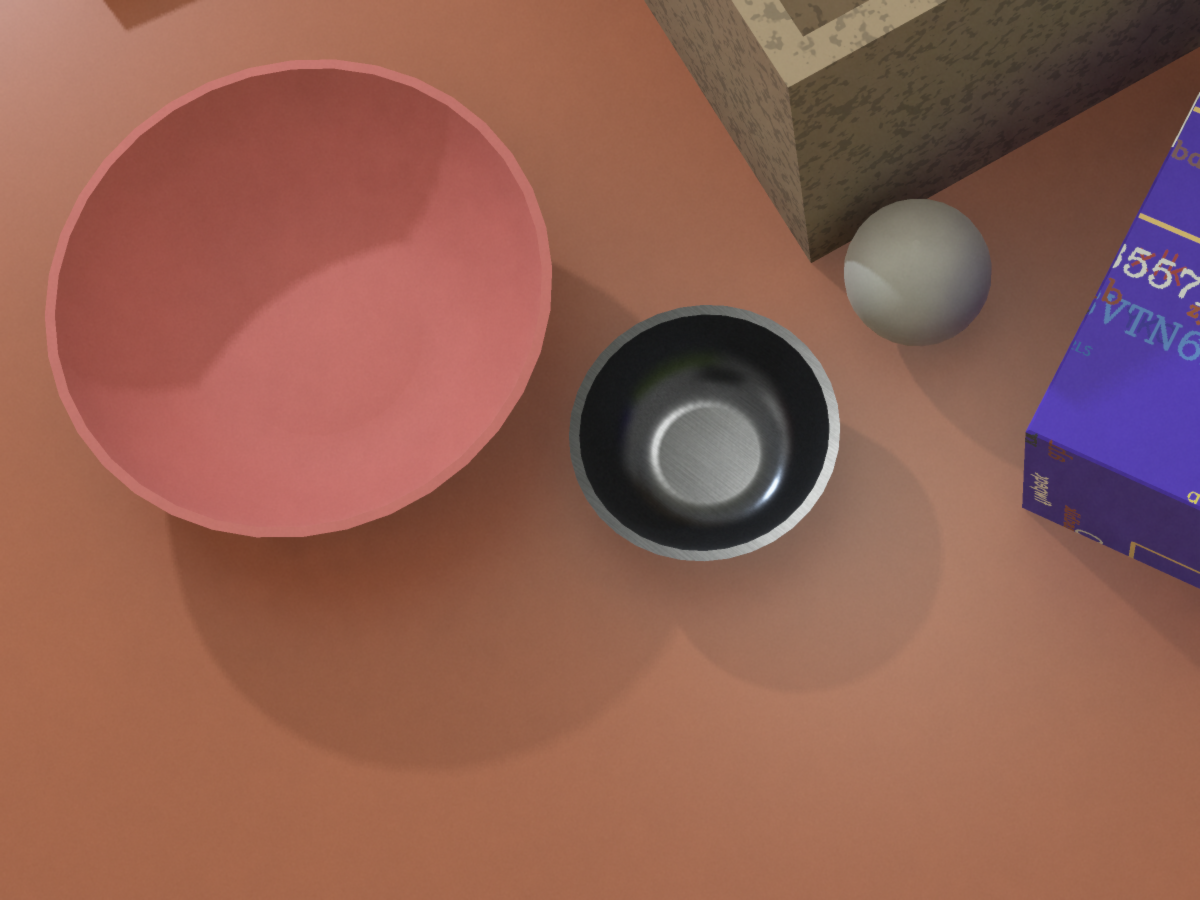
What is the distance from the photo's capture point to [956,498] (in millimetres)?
893

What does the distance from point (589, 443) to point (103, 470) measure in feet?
0.495

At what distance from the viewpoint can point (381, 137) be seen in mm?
928

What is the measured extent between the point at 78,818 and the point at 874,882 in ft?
0.756

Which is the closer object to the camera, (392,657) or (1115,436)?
(1115,436)

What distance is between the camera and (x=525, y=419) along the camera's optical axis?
917mm

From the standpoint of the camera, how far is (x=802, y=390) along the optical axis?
89.3 centimetres

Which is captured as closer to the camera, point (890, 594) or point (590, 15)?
point (890, 594)

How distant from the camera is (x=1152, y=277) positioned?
837mm

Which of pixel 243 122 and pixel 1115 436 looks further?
pixel 243 122

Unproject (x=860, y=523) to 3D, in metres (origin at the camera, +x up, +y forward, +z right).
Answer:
(-0.021, 0.894, 0.076)

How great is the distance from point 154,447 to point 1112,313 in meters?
0.281

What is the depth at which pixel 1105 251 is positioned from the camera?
913 millimetres

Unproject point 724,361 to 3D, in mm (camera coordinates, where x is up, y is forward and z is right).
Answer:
(26, 905, 37)

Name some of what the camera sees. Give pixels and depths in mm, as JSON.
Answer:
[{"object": "ball", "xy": [917, 272], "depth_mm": 873}]

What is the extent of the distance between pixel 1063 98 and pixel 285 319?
242 millimetres

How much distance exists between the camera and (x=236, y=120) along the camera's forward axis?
3.040 ft

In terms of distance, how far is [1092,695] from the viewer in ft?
2.852
